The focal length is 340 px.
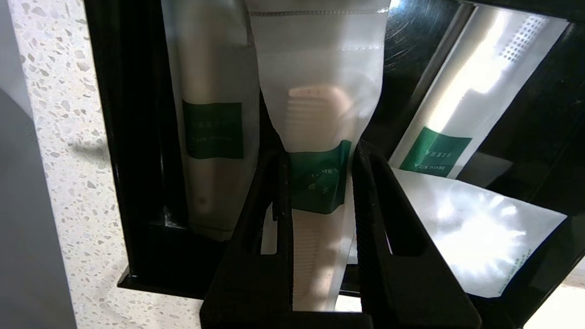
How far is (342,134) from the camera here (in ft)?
0.395

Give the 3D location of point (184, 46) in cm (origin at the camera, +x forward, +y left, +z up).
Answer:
(13.5, 4.3, 4.7)

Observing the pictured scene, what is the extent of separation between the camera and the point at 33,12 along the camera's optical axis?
0.502 feet

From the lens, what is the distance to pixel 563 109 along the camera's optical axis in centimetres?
14.7

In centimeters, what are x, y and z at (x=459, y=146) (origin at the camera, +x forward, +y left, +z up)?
(15.0, -7.5, 0.8)

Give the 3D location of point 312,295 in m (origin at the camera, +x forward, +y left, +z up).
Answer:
(0.145, -0.008, -0.056)

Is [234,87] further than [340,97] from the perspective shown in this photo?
Yes

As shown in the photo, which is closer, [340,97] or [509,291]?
[340,97]

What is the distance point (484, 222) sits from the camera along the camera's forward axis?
0.149 meters

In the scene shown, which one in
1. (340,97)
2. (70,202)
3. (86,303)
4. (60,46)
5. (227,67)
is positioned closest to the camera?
(340,97)

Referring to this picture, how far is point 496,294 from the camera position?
158 millimetres

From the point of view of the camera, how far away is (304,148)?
0.402ft

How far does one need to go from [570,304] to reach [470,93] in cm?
18.9

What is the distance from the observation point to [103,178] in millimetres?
194

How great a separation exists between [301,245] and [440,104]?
82 mm

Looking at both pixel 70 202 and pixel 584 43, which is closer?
pixel 584 43

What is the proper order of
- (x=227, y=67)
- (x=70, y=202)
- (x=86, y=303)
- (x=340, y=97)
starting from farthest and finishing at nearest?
(x=86, y=303) > (x=70, y=202) > (x=227, y=67) > (x=340, y=97)

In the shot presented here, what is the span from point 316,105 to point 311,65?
0.013 meters

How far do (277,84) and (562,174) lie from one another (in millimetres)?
141

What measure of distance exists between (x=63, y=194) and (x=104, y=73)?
0.124m

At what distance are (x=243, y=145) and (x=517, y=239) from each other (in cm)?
13.0

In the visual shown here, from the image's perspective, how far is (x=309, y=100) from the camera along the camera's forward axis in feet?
0.379

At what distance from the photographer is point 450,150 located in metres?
0.150
